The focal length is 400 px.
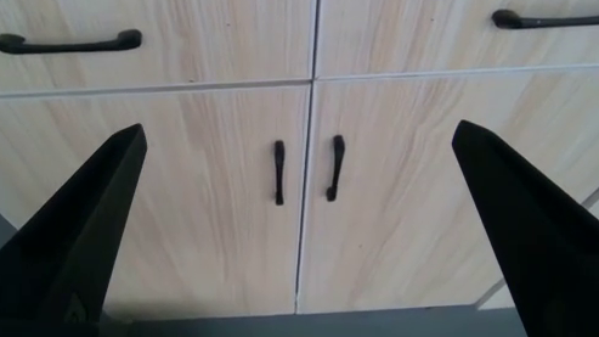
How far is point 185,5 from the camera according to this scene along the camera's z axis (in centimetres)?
33.7

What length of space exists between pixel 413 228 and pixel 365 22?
524 millimetres

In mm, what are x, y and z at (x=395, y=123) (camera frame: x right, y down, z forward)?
(122, -58, 523)

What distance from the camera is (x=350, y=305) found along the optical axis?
1.210 meters

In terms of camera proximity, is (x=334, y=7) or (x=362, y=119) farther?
(x=362, y=119)

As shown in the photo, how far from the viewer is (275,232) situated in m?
0.760

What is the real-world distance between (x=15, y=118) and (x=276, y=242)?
506 millimetres

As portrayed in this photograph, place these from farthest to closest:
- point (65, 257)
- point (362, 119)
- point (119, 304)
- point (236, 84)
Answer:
point (119, 304) → point (362, 119) → point (236, 84) → point (65, 257)

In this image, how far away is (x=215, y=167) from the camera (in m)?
0.554

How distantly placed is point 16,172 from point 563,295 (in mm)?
618

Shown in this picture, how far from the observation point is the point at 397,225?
0.790 metres

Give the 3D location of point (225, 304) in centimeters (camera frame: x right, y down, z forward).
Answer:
(-21.6, 39.2, 115.0)

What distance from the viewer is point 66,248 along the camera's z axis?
7.2 cm

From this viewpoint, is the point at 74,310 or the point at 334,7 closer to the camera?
the point at 74,310

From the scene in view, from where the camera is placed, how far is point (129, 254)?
31.21 inches

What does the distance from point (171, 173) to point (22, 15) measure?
0.277 metres

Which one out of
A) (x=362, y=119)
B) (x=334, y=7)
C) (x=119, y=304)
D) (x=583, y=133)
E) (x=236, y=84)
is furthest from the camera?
(x=119, y=304)

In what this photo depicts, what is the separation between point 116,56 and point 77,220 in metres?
0.345

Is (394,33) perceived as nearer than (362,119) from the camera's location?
Yes

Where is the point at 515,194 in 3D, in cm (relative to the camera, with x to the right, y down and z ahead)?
(5.0, 0.6, 9.7)

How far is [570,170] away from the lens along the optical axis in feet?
2.264

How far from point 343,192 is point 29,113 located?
0.449m

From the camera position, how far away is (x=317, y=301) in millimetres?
1155
